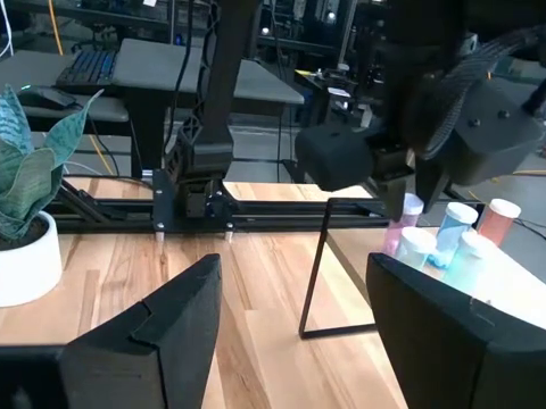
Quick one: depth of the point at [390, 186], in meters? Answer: roughly 0.325 meters
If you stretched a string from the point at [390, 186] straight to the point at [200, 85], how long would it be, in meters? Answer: roughly 0.283 meters
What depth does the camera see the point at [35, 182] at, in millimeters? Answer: roughly 357 millimeters
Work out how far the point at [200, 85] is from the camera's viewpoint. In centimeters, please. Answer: roughly 47.4 centimeters
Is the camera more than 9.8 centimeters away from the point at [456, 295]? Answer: no
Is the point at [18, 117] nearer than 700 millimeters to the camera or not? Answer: yes
